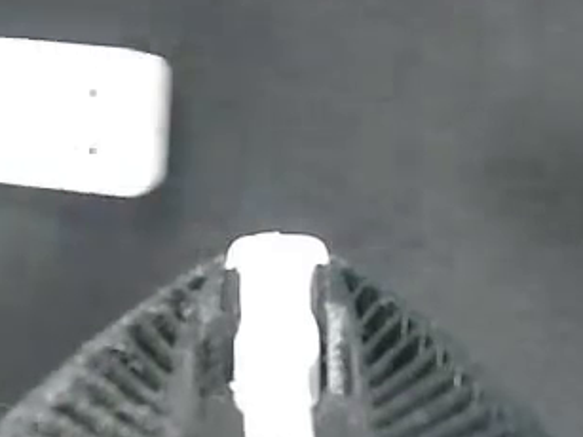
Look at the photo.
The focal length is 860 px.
If I'm looking through this camera, how far away is the spot at pixel <295, 234>, in cm? Answer: about 19.6 centimetres
Which of the white plug seen at <278, 348> or the spot at pixel <433, 109> is the shorter distance from the camera? Answer: the white plug seen at <278, 348>
Along the viewing direction, how far away is the spot at pixel <479, 333>, in cm? Answer: about 19.7 centimetres
The spot at pixel <433, 109> from the white plug seen at <278, 348>, distance, in cm? Answer: about 8.3 centimetres
